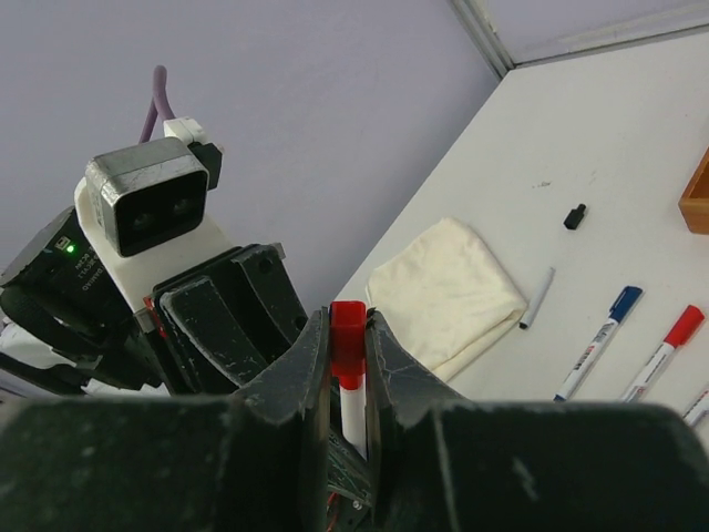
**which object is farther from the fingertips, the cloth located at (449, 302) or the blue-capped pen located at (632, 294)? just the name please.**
The cloth

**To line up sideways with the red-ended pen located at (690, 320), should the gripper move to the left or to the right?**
Right

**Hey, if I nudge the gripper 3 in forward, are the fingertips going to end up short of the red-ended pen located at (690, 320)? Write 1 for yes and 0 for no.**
1

